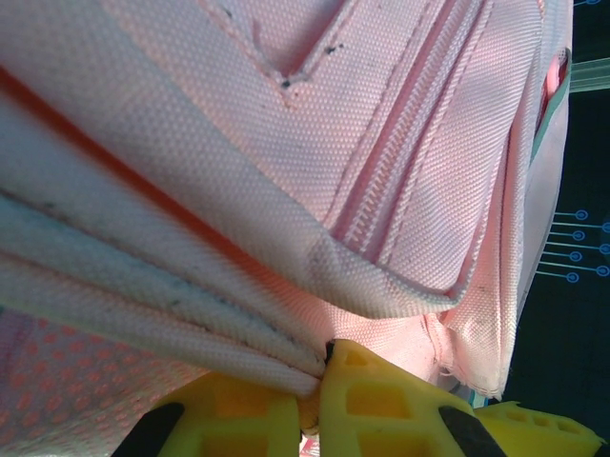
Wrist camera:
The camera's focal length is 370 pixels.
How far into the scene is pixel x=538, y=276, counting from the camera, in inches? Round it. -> That's 26in.
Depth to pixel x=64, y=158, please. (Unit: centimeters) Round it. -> It's roughly 5cm from the lens.
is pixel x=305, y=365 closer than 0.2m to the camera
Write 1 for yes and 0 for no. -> 1
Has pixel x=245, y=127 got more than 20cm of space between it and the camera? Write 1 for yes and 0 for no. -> 0
